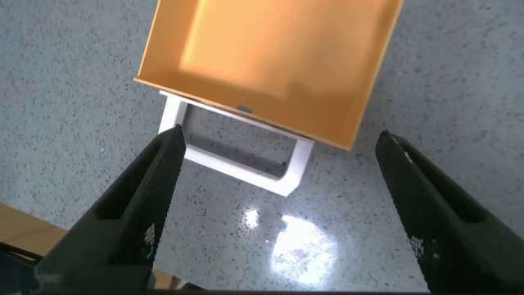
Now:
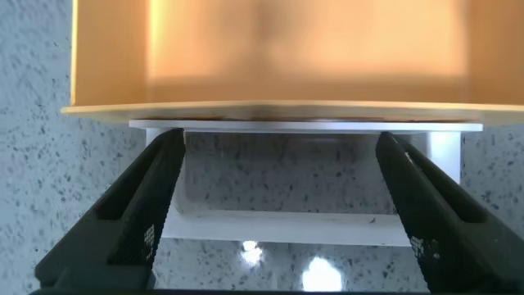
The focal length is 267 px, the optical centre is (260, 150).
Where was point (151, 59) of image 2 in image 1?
[192, 22]
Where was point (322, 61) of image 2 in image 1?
[285, 48]
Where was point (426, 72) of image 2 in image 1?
[343, 71]
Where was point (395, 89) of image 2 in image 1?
[321, 76]
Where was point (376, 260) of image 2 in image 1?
[281, 173]
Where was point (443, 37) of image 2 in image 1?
[361, 53]
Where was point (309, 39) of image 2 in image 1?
[282, 34]
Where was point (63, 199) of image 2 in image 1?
[126, 89]
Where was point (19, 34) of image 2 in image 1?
out of view
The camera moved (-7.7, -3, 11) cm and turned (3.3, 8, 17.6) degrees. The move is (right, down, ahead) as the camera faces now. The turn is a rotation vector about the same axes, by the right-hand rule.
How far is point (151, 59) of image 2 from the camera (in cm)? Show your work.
Match in image 1: (192, 22)
Lens distortion: small
Corrected for the turn = (192, 22) rotated by (-3.3, -8, -17.6) degrees = (118, 67)
Parallax in x = 118 - 151 = -33 px
Pixels from centre = 118 - 260 = -142 px
Depth = (focal length · move right - pixels from centre · move ahead) / parallax = (267 · (-7.7) - (-142) · 11) / (-33) = (-2055.9 - (-1562)) / (-33) = -493.9 / (-33) = 15.0 cm
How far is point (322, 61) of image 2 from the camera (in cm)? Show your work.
Match in image 1: (285, 48)
Lens distortion: small
Corrected for the turn = (285, 48) rotated by (-3.3, -8, -17.6) degrees = (219, 68)
Parallax in x = 219 - 322 = -103 px
Pixels from centre = 219 - 260 = -41 px
Depth = (focal length · move right - pixels from centre · move ahead) / parallax = (267 · (-7.7) - (-41) · 11) / (-103) = (-2055.9 - (-451)) / (-103) = -1604.9 / (-103) = 15.6 cm
